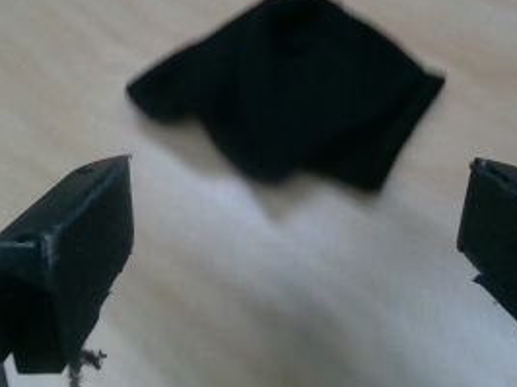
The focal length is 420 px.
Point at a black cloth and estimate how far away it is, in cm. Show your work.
Location: (304, 90)
Edges: (206, 37), (397, 153)
Apparent size = sqrt((397 - 206)^2 + (153 - 37)^2) = 223 px
True size ≈ 9.6 cm
Distance from the camera = focal length * true size / apparent size = 420 * 9.6 / 223 = 18.1 cm
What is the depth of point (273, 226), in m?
0.162
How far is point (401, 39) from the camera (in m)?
0.214
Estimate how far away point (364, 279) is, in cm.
15.1
